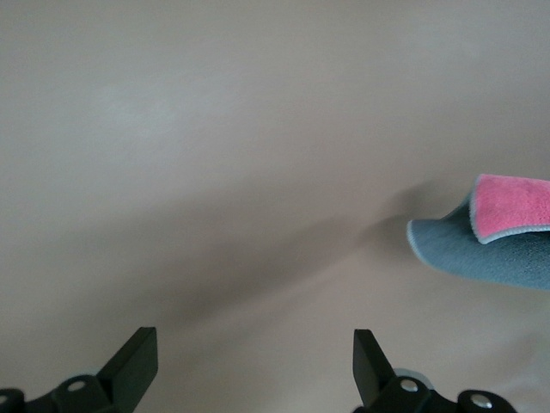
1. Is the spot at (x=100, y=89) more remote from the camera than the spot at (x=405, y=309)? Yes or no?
no
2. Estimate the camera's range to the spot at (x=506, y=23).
Its depth is about 0.491m.
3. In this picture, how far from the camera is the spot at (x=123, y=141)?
0.362m from the camera.
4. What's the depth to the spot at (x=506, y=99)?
Its depth is about 0.512m.
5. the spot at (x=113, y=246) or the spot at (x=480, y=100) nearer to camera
Should be the spot at (x=113, y=246).
